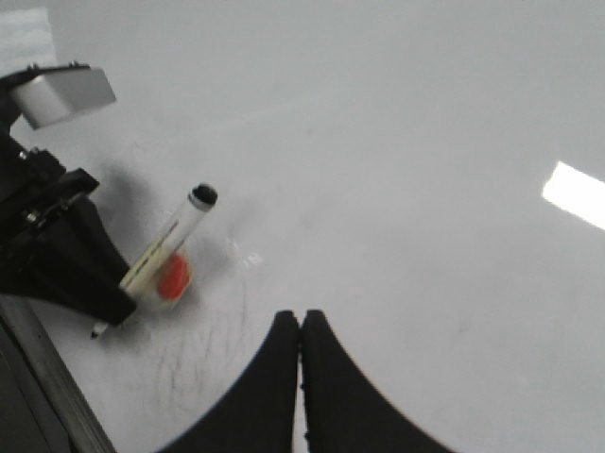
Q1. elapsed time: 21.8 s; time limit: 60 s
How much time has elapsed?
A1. 21.8 s

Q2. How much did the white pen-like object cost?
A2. Can't tell from the photo

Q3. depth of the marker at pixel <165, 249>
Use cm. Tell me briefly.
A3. It's about 28.4cm away.

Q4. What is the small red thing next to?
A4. The red thing is right next to the white stick-shaped object with a black end.

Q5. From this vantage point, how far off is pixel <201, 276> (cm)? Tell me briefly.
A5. About 33.1cm from the camera.

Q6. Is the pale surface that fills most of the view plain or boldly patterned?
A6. Mostly plain

